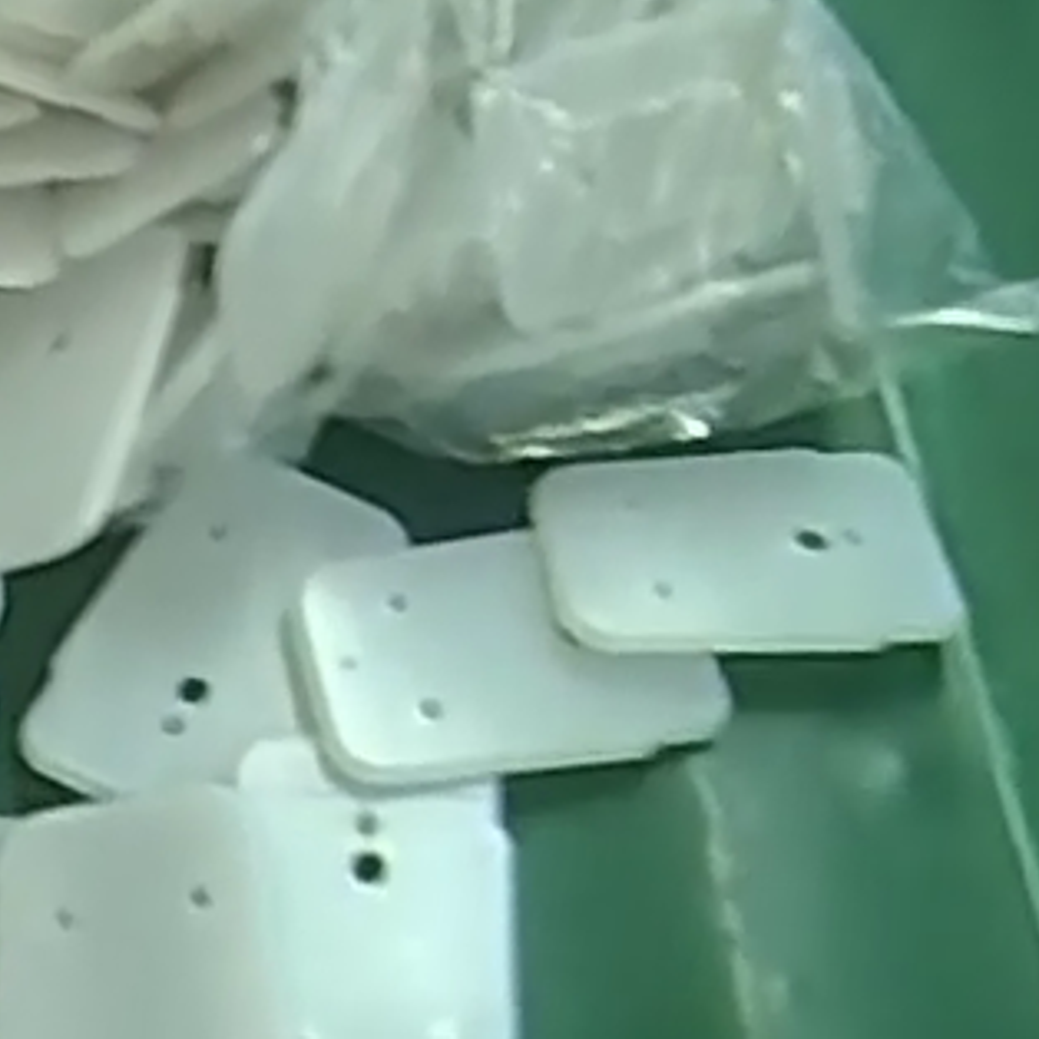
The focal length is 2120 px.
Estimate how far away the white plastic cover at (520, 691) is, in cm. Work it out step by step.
Opposite edges: (308, 717), (719, 664)
Physical span ≈ 6.8 cm
Span in pixels = √((719 − 308)² + (717 − 664)²) = 414 px
Distance from the camera = focal length × physical span / span in pixels = 2120 × 6.8 / 414 = 34.8 cm
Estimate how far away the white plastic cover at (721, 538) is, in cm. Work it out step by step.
Opposite edges: (538, 549), (944, 549)
Physical span ≈ 6.9 cm
Span in pixels = 944 − 538 = 406 px
Distance from the camera = focal length × physical span / span in pixels = 2120 × 6.9 / 406 = 36.0 cm
